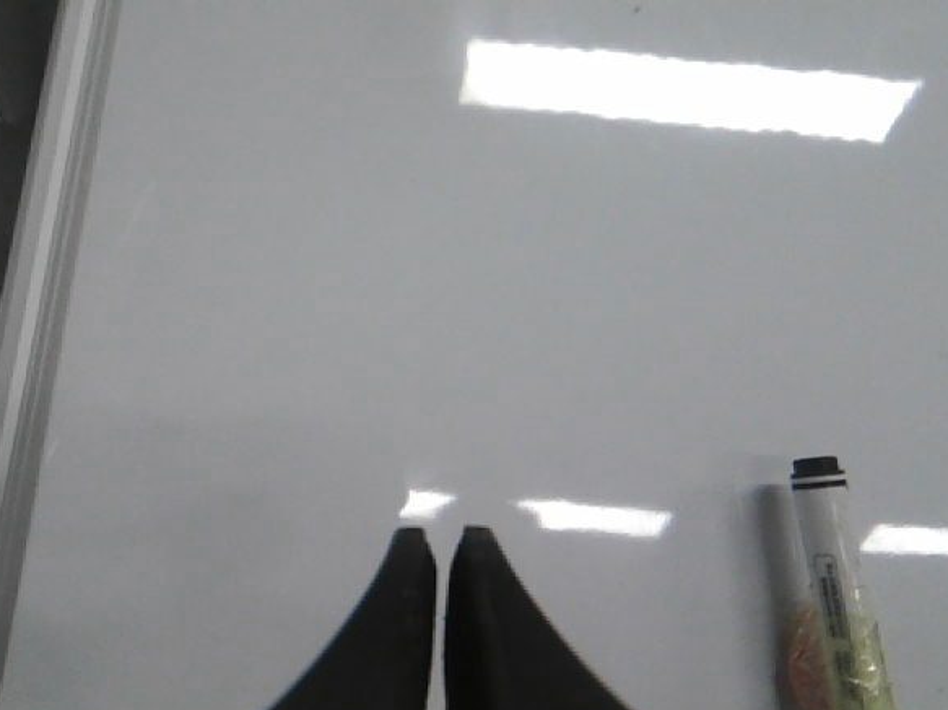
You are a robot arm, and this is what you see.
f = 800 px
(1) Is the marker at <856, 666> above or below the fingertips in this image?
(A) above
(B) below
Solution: (B) below
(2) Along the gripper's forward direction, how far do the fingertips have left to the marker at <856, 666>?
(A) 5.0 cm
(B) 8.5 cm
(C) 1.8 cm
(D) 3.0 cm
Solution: (B) 8.5 cm
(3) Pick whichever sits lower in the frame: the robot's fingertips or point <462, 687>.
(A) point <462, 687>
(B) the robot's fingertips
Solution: (A) point <462, 687>
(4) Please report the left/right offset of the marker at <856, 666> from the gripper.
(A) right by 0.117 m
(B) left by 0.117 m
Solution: (A) right by 0.117 m
